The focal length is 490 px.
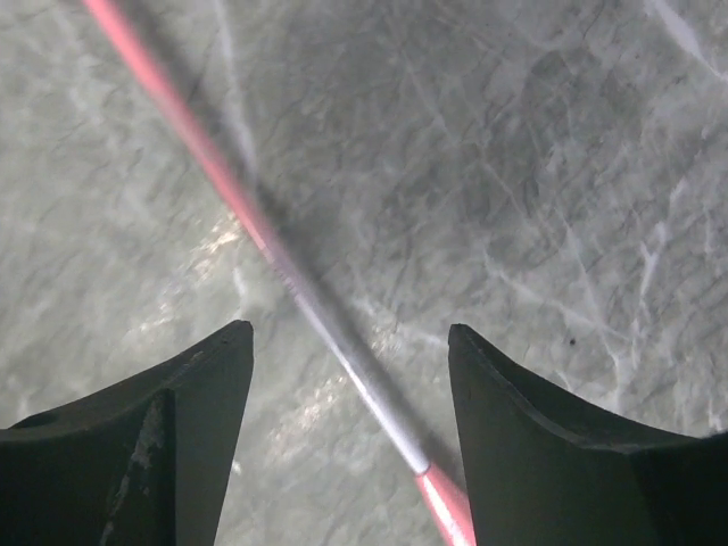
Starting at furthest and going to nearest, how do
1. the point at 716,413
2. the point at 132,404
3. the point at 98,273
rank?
the point at 716,413 > the point at 98,273 > the point at 132,404

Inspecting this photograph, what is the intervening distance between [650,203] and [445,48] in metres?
0.087

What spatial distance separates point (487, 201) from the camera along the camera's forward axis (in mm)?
165

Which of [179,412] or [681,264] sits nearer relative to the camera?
[179,412]

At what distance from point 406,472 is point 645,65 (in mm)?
173

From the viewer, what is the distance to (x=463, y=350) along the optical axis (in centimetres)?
12.4

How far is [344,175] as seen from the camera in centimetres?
16.2

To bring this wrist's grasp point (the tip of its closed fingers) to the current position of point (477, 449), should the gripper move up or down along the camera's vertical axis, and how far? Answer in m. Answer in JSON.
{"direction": "down", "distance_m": 0.021}

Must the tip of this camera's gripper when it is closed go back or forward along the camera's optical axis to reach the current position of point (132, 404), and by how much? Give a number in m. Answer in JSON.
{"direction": "back", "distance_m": 0.065}

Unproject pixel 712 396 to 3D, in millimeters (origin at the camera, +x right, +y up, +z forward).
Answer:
(139, -49, 194)

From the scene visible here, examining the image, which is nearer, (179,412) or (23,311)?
(179,412)

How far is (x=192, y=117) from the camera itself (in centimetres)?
15.5

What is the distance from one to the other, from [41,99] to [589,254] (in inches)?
7.36

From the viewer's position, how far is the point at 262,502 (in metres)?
0.213

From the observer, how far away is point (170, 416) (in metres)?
0.088

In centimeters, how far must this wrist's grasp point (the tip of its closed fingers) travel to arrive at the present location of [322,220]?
4.1

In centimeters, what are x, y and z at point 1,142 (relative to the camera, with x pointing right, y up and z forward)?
(-11.6, 4.2, 15.7)

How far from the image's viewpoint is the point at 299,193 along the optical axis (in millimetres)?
164

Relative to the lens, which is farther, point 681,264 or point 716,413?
point 716,413

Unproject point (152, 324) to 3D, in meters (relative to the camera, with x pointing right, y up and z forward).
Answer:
(-0.077, -0.019, 0.181)

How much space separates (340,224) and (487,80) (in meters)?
0.065

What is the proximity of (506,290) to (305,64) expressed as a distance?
102 millimetres

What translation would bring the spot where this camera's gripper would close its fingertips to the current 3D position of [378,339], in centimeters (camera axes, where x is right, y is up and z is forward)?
(1.0, -0.7, 3.5)

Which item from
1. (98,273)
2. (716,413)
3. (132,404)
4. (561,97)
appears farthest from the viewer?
(716,413)

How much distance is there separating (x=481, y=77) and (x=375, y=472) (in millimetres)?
158

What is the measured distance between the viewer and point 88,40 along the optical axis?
14.7 centimetres

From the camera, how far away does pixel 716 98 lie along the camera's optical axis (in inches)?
6.05
